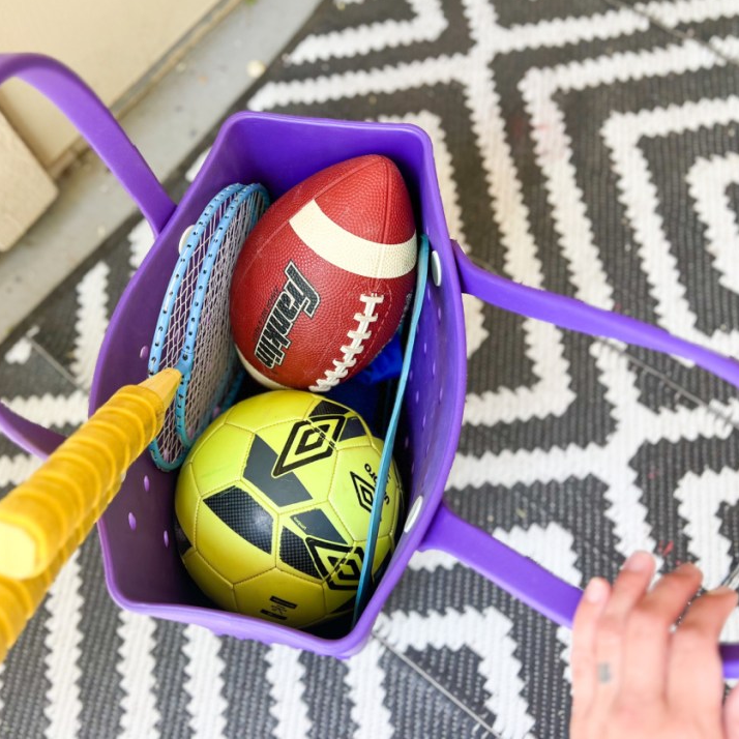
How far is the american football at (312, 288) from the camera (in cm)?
74.8
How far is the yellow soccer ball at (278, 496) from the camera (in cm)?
73.9
